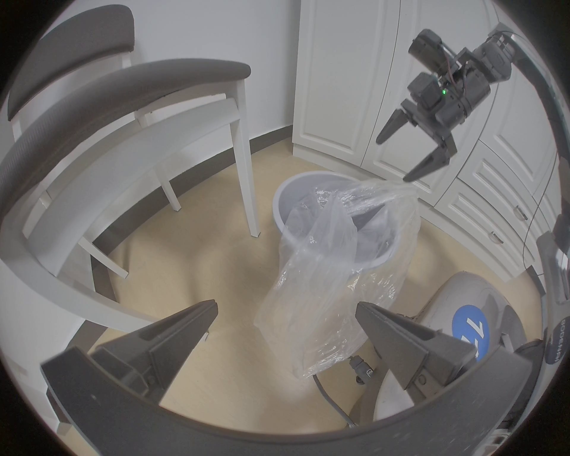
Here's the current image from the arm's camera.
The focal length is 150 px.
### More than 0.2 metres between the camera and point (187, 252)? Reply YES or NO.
YES.

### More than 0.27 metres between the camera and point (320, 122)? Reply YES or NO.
YES.

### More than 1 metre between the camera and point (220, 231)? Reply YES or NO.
NO.

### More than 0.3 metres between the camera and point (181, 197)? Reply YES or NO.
YES.

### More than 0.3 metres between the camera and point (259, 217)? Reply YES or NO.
YES.

